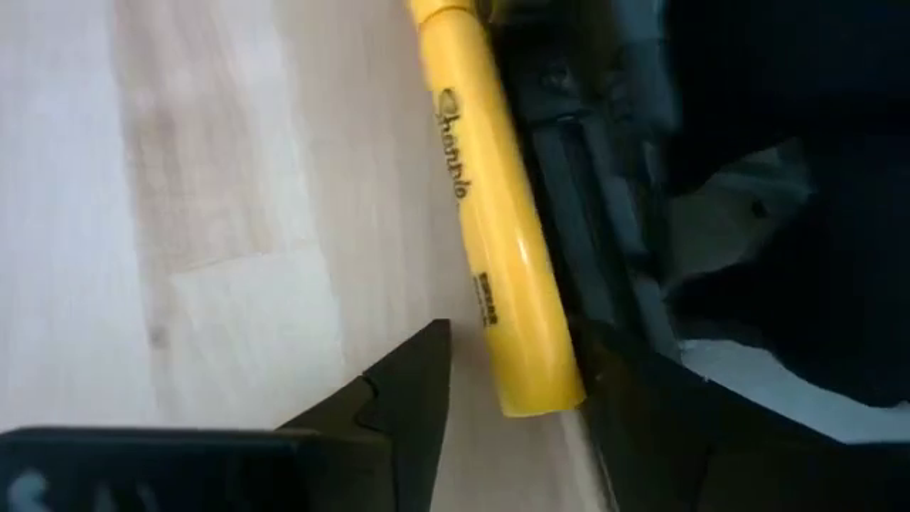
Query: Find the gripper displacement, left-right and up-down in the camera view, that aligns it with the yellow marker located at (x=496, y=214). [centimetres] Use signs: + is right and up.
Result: -0.1, 2.9
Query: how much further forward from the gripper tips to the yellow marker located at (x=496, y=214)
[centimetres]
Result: 0.9
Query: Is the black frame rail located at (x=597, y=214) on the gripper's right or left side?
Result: right
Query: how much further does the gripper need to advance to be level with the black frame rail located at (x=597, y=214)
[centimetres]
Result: 1.6
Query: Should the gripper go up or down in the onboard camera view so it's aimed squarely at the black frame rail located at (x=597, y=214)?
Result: up
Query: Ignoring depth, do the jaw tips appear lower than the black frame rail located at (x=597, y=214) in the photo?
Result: yes
